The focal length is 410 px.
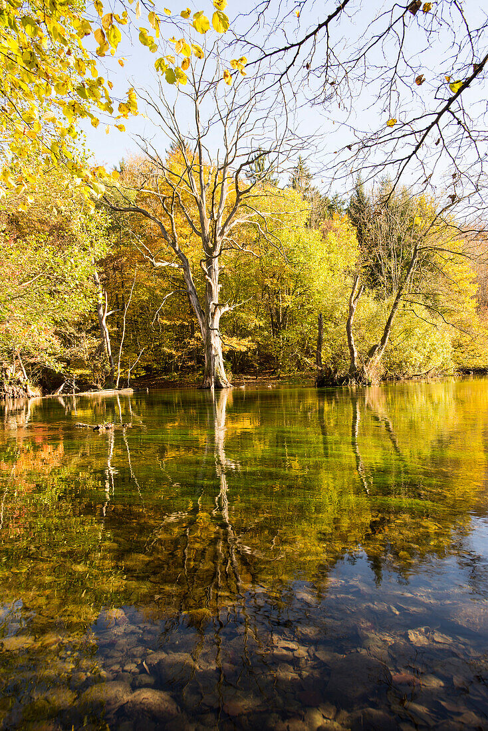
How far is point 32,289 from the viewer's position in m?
11.9

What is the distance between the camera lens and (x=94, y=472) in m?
4.03

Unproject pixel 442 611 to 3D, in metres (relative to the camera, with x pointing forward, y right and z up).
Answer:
(1.66, 0.80, -0.99)

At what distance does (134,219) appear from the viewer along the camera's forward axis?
27.1 metres

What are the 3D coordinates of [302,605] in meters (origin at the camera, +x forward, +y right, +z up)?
(1.74, 0.25, -1.02)

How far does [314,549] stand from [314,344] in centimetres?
2251

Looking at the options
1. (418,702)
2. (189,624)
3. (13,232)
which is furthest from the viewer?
(13,232)

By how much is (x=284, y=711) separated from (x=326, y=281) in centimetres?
2243

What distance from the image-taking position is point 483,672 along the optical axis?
1355 millimetres

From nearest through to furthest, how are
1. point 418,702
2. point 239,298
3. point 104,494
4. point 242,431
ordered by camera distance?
point 418,702, point 104,494, point 242,431, point 239,298

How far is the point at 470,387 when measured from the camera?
50.0ft

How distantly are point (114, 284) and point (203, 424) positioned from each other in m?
23.0

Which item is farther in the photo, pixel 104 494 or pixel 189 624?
pixel 104 494

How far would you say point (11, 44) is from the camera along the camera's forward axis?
3.98m

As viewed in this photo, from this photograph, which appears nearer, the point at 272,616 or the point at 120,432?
the point at 272,616

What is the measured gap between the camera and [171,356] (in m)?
27.1

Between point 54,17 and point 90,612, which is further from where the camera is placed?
point 54,17

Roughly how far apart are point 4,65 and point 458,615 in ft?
21.8

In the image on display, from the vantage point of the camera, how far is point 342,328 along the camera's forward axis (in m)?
19.5

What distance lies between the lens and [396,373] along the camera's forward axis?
20.5m

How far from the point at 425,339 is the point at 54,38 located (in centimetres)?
1937

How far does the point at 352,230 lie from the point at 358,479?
97.7 feet

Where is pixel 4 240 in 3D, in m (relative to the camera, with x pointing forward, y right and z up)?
(12.17, -7.09, 3.72)
